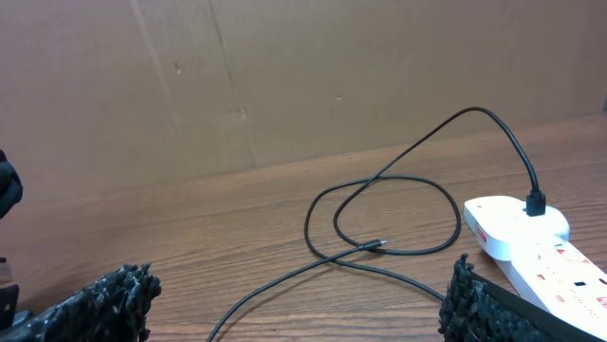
Forward gap along the approach axis between gripper tips and the black plug at pixel [536, 198]? Answer in cm. No need to be exact.

17 centimetres

What lateral offset separates the black plug at pixel [536, 198] from the gripper's fingertips? Answer in cm. No need to be exact.

21 centimetres right

